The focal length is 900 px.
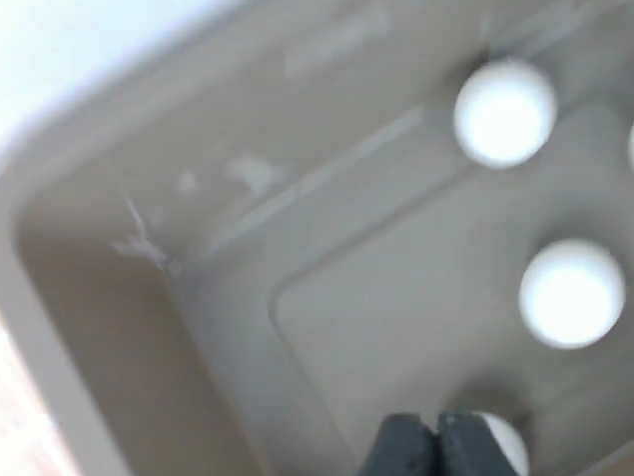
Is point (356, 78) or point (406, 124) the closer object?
point (356, 78)

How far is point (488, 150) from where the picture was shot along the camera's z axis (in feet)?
1.205

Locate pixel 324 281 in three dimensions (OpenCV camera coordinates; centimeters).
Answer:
(0.4, 1.9, 39.4)

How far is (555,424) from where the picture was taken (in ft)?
1.206

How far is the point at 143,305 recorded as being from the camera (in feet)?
1.237

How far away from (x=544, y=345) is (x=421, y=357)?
0.053 m

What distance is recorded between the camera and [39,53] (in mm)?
278

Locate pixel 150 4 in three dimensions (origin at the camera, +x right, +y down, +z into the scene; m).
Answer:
(-0.050, -0.071, 0.284)

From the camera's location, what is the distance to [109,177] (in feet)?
1.082

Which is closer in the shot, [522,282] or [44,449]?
[522,282]

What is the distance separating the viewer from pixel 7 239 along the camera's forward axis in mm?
320

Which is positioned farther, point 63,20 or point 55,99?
point 55,99

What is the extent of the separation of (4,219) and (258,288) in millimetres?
114

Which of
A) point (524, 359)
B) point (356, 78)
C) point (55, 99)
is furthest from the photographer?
point (524, 359)

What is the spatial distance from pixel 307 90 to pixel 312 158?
1.91 inches

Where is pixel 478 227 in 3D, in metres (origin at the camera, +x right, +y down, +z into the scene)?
(0.070, -0.005, 0.388)

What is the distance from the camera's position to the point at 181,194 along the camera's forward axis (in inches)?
14.06

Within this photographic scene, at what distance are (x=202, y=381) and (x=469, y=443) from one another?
0.957 ft

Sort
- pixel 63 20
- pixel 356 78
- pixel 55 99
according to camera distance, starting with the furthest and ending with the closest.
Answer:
1. pixel 356 78
2. pixel 55 99
3. pixel 63 20

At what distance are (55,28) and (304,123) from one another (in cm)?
11.0

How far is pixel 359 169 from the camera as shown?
39.9cm

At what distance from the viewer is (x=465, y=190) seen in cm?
39.2

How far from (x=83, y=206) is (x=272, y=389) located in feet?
0.376
